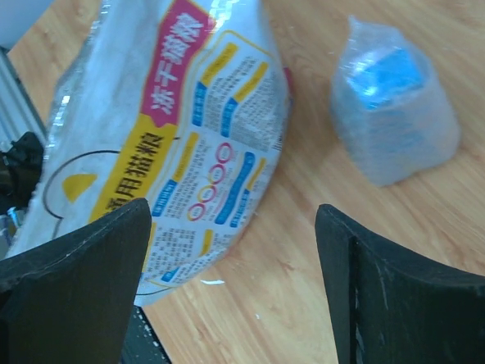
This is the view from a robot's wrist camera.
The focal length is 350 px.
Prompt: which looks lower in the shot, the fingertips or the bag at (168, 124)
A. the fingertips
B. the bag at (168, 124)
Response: A

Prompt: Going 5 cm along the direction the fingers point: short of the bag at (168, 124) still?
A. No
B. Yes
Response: B

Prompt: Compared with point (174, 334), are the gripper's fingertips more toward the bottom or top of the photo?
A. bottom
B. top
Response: B

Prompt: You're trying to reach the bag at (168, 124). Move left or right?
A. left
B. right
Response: A

